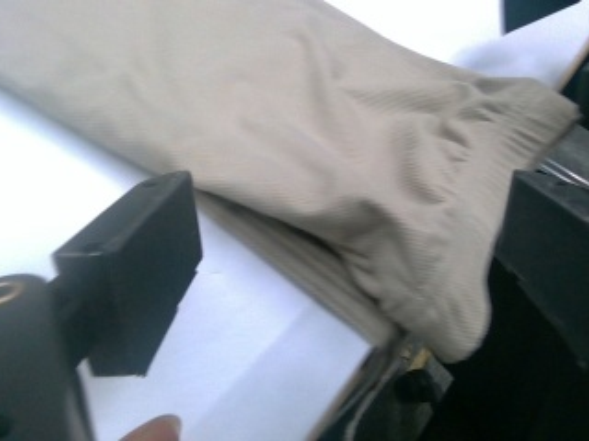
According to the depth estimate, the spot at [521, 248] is 8.8 cm from the camera.
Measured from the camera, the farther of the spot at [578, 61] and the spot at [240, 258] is the spot at [578, 61].
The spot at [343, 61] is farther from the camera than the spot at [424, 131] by 3.5 cm.
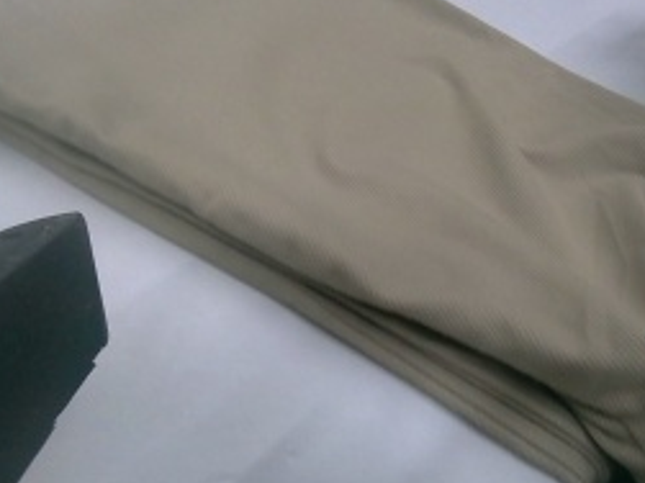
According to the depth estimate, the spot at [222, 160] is 18.6 cm from the camera.
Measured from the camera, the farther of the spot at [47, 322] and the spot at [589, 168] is the spot at [589, 168].
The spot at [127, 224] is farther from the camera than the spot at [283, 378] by 2.3 cm.
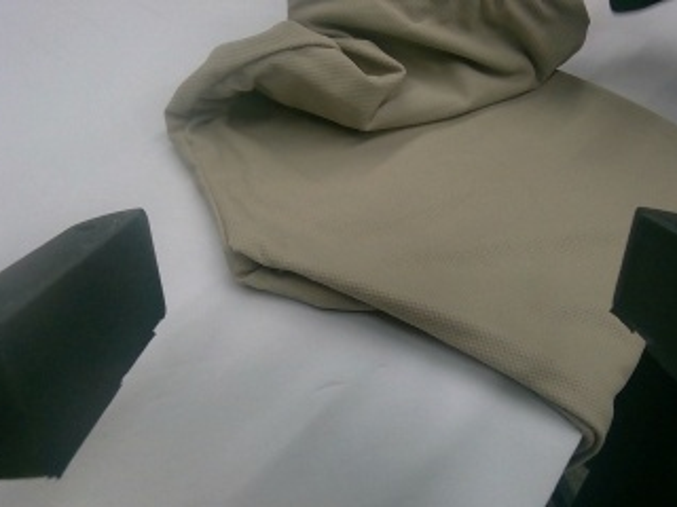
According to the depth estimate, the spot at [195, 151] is 19.5 cm from the camera.
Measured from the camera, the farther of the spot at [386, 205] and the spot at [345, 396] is the spot at [386, 205].
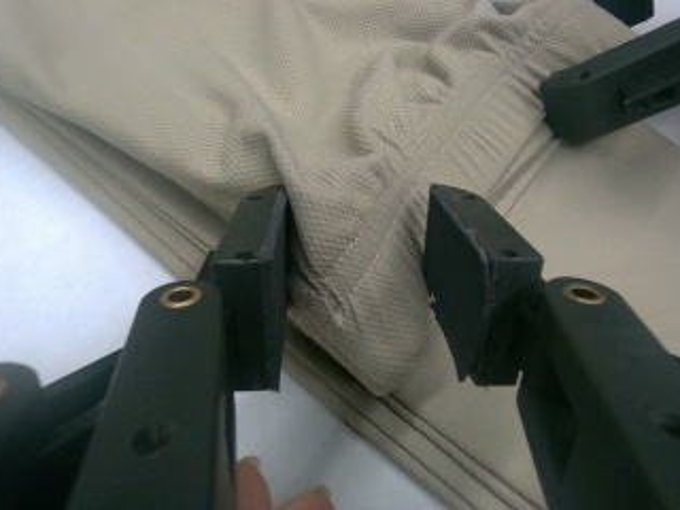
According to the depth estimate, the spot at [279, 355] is 8.8 cm from the camera.
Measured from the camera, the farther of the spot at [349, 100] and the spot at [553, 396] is the spot at [349, 100].
